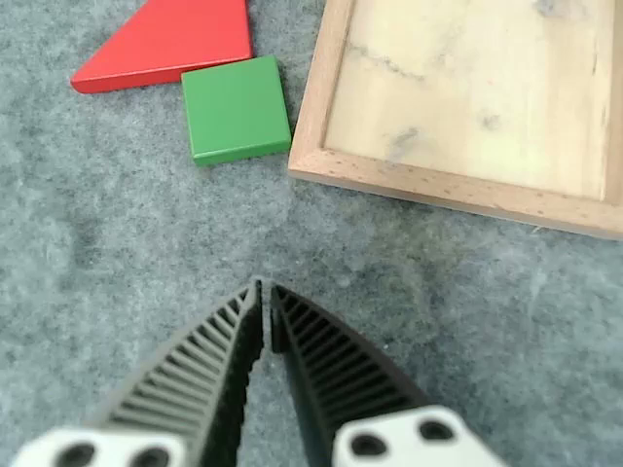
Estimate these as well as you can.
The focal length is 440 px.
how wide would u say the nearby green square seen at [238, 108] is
Roughly 3.7 cm
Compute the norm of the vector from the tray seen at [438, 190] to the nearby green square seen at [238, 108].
Roughly 7.9 cm
